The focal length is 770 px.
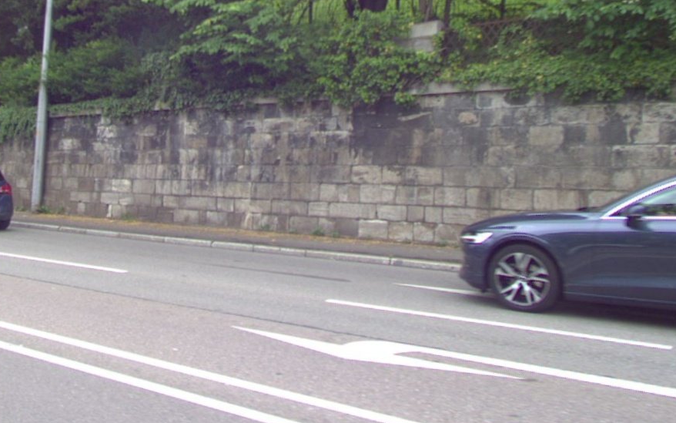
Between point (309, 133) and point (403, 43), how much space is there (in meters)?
2.29

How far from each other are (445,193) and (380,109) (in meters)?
1.76

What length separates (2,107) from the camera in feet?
62.4

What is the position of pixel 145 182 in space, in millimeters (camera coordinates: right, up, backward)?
(-4056, 578, -15901)

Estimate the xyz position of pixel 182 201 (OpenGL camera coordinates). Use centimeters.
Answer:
(-314, 17, -1530)

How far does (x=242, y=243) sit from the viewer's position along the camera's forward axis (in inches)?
501

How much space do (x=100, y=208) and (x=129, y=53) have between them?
11.3 feet

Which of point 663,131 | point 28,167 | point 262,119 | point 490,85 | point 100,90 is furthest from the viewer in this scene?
point 28,167

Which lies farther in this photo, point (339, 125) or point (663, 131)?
point (339, 125)

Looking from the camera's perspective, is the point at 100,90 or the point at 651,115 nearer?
the point at 651,115

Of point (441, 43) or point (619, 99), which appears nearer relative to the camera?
point (619, 99)

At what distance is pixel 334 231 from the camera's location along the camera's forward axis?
13.3 m

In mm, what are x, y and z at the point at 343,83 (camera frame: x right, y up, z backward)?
(64, 2082, -12981)

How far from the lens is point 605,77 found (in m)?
11.0

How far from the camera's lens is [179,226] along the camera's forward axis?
15268mm

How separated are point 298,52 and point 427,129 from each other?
2.69 metres

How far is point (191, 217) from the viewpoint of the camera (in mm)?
15206

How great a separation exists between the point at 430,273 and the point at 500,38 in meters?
4.97

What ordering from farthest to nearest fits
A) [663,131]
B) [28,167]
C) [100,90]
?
1. [28,167]
2. [100,90]
3. [663,131]

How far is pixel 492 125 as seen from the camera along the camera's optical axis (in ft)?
39.4

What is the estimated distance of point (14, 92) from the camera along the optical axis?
19.9 m

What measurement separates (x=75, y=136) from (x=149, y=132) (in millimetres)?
2611

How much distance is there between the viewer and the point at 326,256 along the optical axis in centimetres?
1168
